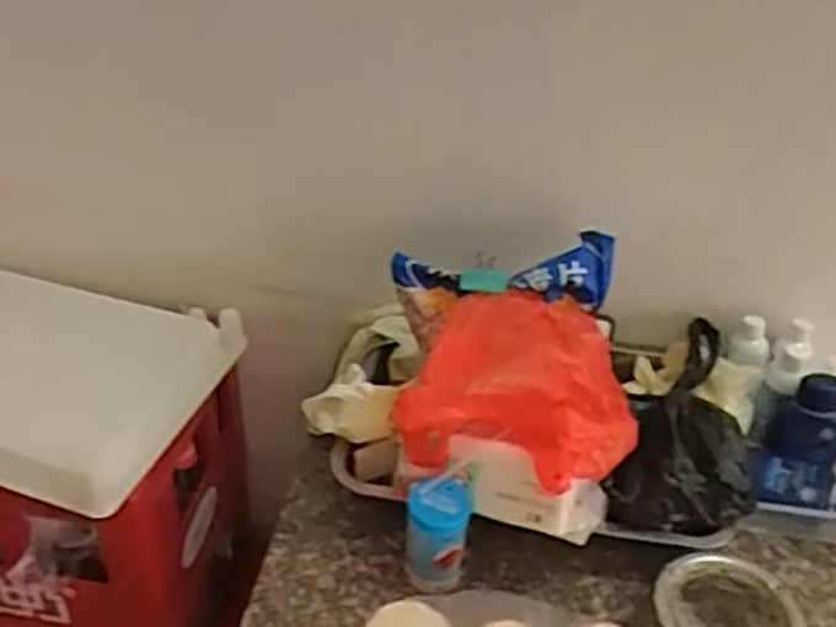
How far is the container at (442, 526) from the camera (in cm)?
70.8
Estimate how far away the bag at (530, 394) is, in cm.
71.0
